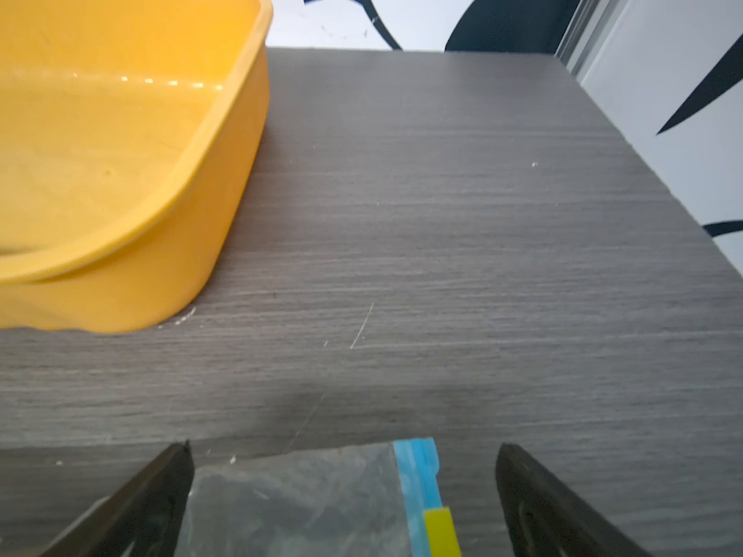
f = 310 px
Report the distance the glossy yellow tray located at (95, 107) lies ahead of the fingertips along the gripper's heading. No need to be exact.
About 0.20 m.

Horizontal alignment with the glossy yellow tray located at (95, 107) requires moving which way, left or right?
From what I can see, left.

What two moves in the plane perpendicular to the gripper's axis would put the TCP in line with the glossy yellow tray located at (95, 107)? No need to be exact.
It's 0.20 m to the left and 0.09 m up.

